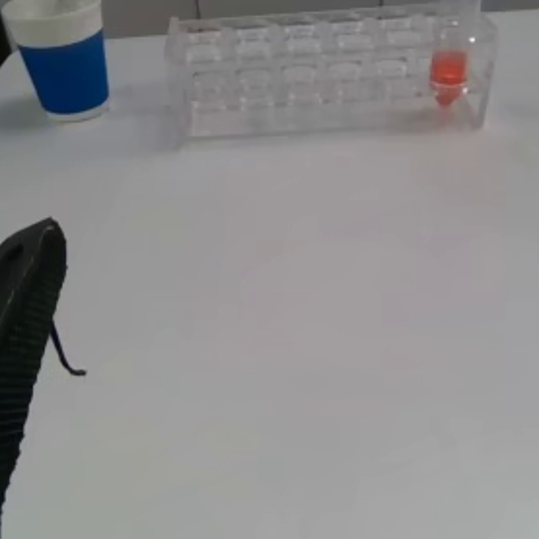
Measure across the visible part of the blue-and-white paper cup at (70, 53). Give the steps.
Actual size ≈ 6.3 cm
Edge pixels: (24, 58), (103, 51)
Size in pixels = √((103 − 24)² + (58 − 51)²) = 79 px
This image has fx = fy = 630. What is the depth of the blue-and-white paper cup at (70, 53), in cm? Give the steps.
Depth = focal length × actual size / size in pixels = 630 × 6.3 / 79 = 50.2 cm
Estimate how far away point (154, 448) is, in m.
0.289
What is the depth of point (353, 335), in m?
0.331
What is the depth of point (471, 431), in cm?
28.3
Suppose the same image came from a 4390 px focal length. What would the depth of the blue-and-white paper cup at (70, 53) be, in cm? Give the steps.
Depth = focal length × actual size / size in pixels = 4390 × 6.3 / 79 = 350.1 cm
